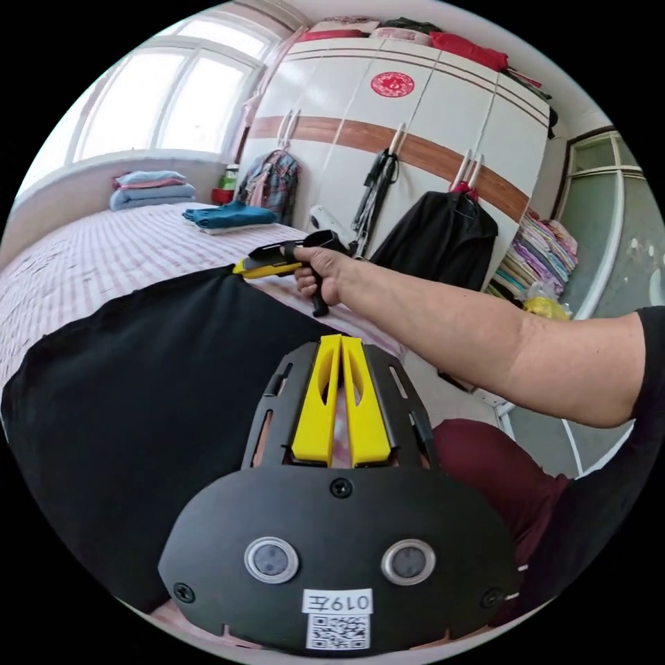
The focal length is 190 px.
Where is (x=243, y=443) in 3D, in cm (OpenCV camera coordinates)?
(-9.6, 11.2, 17.2)

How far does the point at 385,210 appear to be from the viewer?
1447 mm

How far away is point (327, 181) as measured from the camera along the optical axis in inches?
58.66

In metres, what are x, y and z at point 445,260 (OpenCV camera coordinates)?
(0.862, -0.592, 1.309)

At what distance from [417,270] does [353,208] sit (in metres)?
0.81

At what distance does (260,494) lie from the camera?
0.139ft

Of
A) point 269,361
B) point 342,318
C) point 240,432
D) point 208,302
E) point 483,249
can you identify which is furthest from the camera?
point 483,249

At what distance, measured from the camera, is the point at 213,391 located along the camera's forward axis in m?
0.21

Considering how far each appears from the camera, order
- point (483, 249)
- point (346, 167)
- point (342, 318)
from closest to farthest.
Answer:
point (342, 318) < point (483, 249) < point (346, 167)

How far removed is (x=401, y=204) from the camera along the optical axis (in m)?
1.37

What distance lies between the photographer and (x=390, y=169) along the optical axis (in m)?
1.22

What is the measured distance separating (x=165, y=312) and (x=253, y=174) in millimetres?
2061

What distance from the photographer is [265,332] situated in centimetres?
30.3

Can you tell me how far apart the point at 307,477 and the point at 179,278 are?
1.478 ft

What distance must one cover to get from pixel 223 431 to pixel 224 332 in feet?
0.53

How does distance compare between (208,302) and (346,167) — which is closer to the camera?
(208,302)

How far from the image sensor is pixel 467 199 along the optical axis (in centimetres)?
107.2

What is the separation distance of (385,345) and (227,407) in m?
0.31

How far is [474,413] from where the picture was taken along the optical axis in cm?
149.3

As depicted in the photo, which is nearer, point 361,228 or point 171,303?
point 171,303

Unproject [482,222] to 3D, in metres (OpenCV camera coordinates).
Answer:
(1.096, -0.843, 1.052)

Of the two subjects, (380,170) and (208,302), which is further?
(380,170)

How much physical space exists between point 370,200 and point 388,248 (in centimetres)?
47.6
